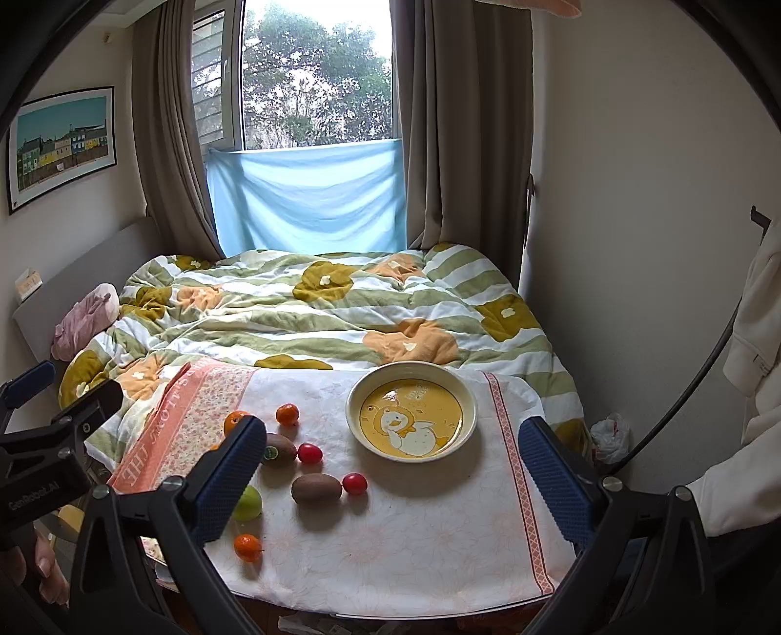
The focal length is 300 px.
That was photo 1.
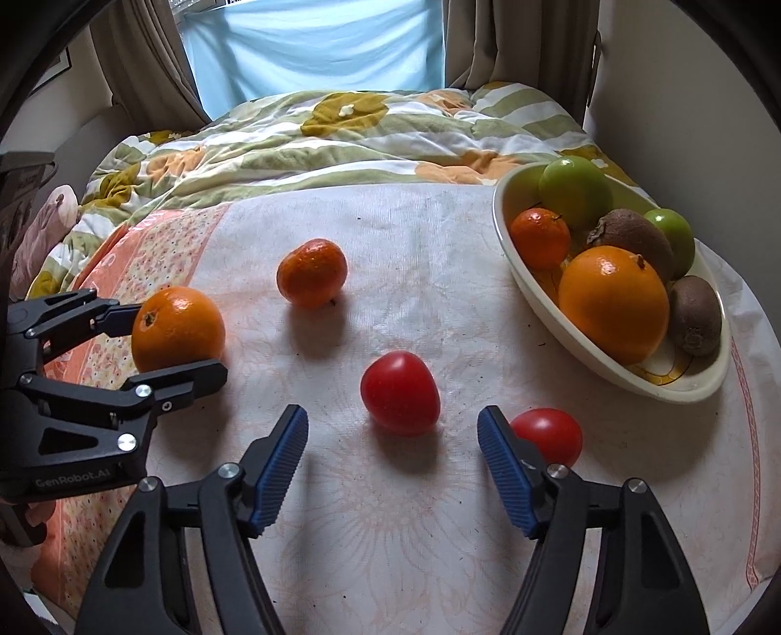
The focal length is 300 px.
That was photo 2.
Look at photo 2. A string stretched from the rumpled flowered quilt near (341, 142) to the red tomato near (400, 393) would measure 0.684 m.
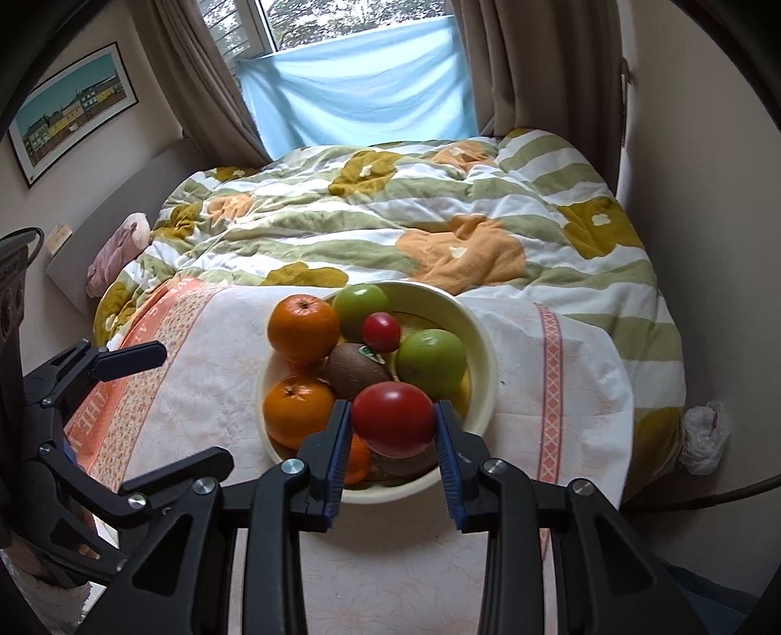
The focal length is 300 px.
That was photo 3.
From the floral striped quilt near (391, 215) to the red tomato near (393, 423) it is 0.703 m.
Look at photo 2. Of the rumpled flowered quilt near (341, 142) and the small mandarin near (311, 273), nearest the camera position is the small mandarin.
